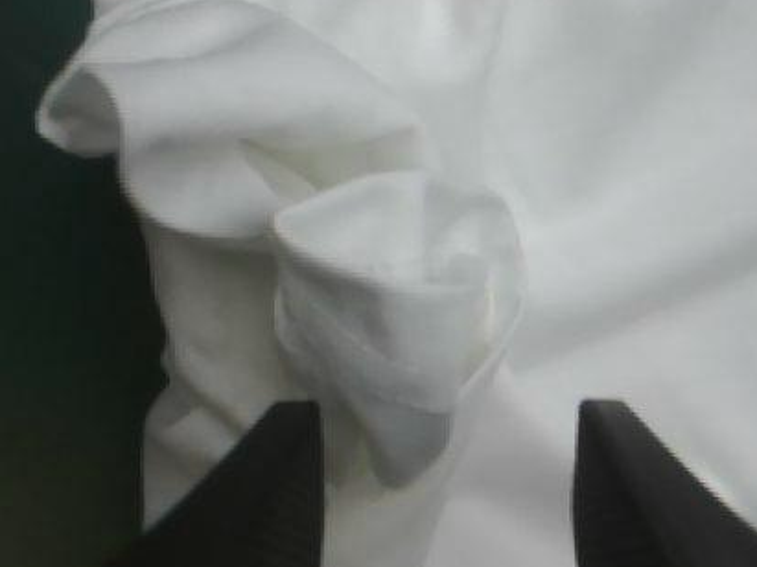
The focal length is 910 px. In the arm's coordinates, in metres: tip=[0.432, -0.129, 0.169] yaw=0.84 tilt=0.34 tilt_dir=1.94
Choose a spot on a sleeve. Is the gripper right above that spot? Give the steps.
Sleeve: at (400, 271)
Where the gripper would land: (440, 429)
Offset right in the picture ≈ -0.006 m
Offset up in the picture ≈ 0.024 m
Picture right, in the arm's axes = (cos(yaw), sin(yaw)) = (cos(0.84), sin(0.84)) = (0.667, 0.745)
Picture up, in the arm's axes = (-sin(yaw), cos(yaw)) = (-0.745, 0.667)
Move = offset right * picture right + offset up * picture up = -0.006 * (0.667, 0.745) + 0.024 * (-0.745, 0.667) = (-0.022, 0.012) m
Goal = tip + move = (0.432, -0.129) + (-0.022, 0.012) = (0.410, -0.117) m
Length of the move = sqrt((-0.022)^2 + 0.012^2) = 0.025 m
Lined up (within 0.02 m)? 0.025 >= 0.02, so no
